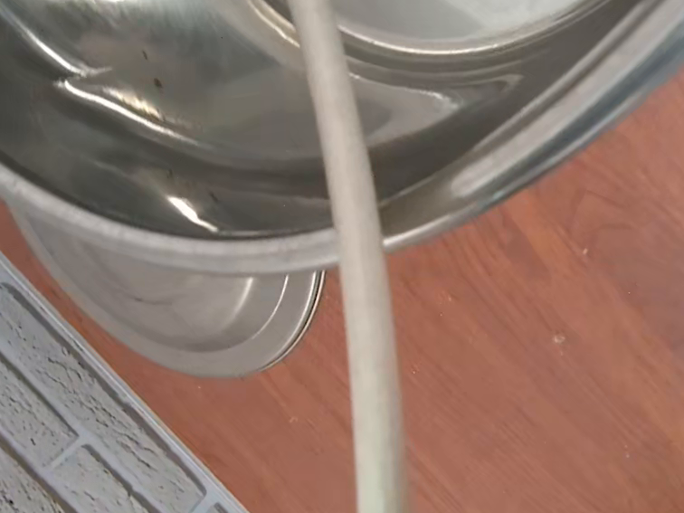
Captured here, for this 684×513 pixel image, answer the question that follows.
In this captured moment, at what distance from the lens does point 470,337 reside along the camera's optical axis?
320mm

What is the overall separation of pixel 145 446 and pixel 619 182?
1.517 feet

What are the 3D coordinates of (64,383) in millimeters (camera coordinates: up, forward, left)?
(-105, 546, 237)

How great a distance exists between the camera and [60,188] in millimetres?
152

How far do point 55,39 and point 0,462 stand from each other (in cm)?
39.9

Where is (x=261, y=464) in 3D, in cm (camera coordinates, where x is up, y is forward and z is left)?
(-14.6, 45.1, 5.7)

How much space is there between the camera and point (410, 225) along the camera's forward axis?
10.6cm

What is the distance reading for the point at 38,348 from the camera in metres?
0.550

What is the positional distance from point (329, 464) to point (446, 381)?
0.400 ft

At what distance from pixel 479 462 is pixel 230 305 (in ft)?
0.584

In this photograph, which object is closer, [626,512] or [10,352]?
[626,512]

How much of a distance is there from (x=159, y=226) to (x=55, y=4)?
0.334ft

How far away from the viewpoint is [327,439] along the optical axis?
1.337 feet

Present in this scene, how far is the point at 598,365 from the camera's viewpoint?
0.943 ft

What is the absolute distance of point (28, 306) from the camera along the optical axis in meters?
0.566

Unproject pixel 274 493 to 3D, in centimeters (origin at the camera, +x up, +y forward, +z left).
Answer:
(-17.0, 45.9, 4.9)

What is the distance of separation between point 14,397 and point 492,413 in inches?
15.65

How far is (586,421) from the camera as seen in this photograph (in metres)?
0.302

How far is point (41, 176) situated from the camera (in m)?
0.154
